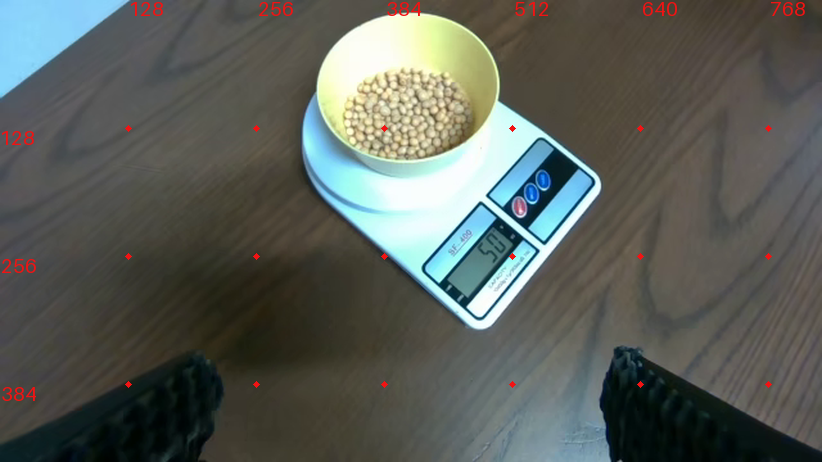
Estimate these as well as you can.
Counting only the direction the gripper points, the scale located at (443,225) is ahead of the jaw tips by 0.20 m.
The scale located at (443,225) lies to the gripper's right.
